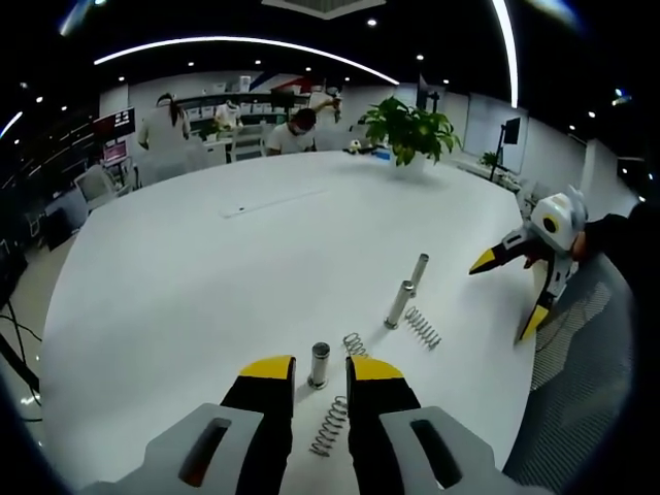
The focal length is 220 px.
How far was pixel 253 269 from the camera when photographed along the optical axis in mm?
286

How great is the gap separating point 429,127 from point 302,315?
760mm

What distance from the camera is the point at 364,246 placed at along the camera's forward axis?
352 mm

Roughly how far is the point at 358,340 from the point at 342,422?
84 millimetres

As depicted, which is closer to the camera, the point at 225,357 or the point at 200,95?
the point at 225,357

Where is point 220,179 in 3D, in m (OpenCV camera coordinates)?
(-0.367, -0.264, 0.660)

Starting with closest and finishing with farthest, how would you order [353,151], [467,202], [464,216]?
[464,216]
[467,202]
[353,151]

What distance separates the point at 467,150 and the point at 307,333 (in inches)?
220.69

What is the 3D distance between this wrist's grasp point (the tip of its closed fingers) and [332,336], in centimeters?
9.4

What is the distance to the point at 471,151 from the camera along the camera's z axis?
382.7cm

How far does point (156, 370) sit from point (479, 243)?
58.3cm

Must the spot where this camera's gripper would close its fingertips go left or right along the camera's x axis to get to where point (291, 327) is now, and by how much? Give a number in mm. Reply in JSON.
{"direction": "left", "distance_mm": 39}

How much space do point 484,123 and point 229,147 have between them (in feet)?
17.278

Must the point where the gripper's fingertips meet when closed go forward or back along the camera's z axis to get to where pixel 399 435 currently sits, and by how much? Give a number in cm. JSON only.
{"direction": "back", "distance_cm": 6.7}

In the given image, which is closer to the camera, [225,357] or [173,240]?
[225,357]

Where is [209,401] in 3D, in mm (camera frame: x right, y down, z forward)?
(-98, 123, 135)

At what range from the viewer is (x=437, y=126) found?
0.607m

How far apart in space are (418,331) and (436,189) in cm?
71.4

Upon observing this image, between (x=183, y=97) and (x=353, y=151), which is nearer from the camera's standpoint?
(x=353, y=151)

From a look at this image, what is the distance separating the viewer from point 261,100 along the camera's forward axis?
4009mm

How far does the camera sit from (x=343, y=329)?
0.216m

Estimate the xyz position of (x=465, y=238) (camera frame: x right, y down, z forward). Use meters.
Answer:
(0.308, -0.039, 0.413)

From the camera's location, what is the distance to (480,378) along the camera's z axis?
15.7cm

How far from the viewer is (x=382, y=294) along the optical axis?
26.1cm

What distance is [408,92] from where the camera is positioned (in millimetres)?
4272

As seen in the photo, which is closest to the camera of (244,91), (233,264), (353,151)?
(233,264)

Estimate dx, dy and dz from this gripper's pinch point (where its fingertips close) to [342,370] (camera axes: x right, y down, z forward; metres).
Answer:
(0.011, 0.044, 0.061)
